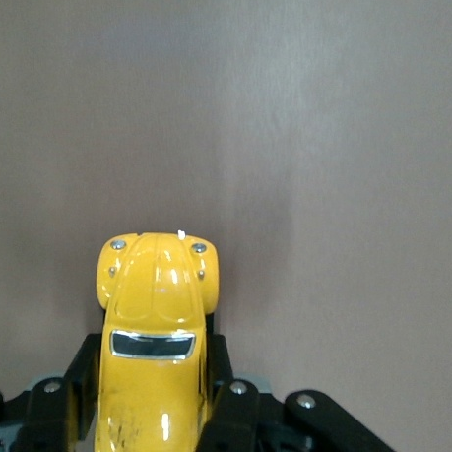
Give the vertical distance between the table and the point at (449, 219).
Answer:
Roughly 0.0 centimetres.
